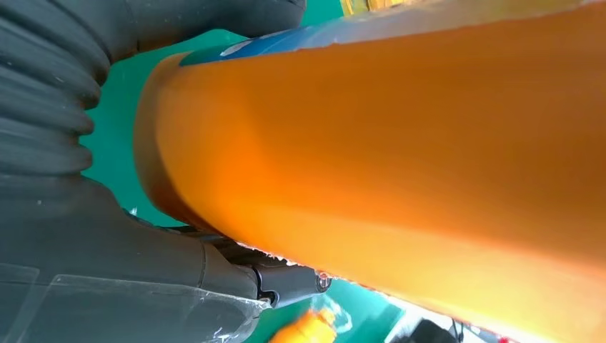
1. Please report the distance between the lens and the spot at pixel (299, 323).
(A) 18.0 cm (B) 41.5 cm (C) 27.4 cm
(B) 41.5 cm
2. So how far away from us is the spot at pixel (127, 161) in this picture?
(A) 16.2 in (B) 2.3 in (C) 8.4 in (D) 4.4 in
(C) 8.4 in
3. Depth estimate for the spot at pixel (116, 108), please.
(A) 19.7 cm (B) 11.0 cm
(A) 19.7 cm
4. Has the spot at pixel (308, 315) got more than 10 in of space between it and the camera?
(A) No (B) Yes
(B) Yes
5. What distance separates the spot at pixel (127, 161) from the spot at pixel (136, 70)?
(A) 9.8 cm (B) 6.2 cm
(B) 6.2 cm
